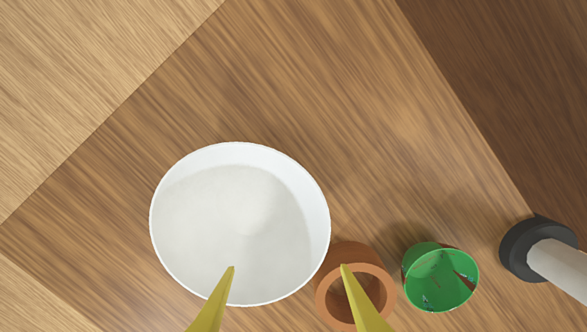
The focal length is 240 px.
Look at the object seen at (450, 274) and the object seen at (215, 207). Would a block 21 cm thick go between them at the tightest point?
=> no
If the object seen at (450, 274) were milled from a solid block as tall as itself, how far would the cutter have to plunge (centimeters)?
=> 4 cm
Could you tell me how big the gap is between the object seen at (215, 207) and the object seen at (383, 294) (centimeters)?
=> 3 cm
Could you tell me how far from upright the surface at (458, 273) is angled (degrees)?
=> 24 degrees
